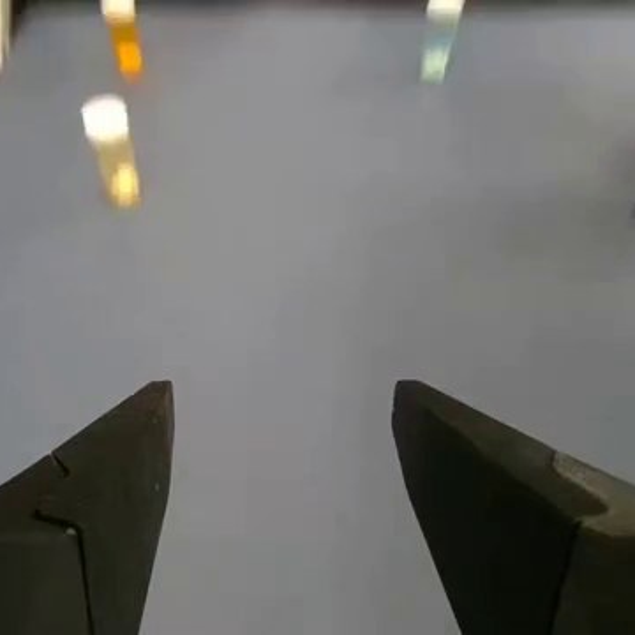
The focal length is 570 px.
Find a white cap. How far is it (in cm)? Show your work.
Pixel: (103, 112)
Endpoints: (83, 121), (126, 114)
Apparent size = √((126 - 83)² + (121 - 114)²) = 44 px
True size ≈ 2.7 cm
Distance = focal length × true size / apparent size = 570 × 2.7 / 44 = 35.0 cm
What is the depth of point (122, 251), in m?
0.365
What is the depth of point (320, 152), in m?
0.419
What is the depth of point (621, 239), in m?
0.352
